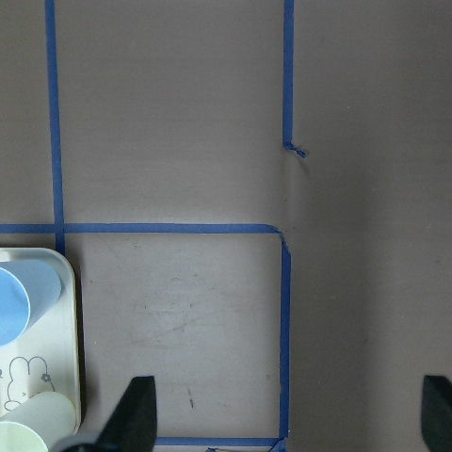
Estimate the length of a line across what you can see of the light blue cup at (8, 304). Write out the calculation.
Actual size ≈ 7.5 cm
Edge pixels: (8, 262), (8, 343)
Apparent size = 343 - 262 = 81 px
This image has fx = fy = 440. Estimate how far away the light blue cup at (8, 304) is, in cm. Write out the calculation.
Distance from the camera = focal length * actual size / apparent size = 440 * 7.5 / 81 = 40.7 cm
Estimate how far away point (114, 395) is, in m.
0.48
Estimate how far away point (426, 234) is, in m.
0.45
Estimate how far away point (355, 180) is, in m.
0.45
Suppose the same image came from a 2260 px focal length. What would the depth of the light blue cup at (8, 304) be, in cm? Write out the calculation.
Distance from the camera = focal length * actual size / apparent size = 2260 * 7.5 / 81 = 209.3 cm
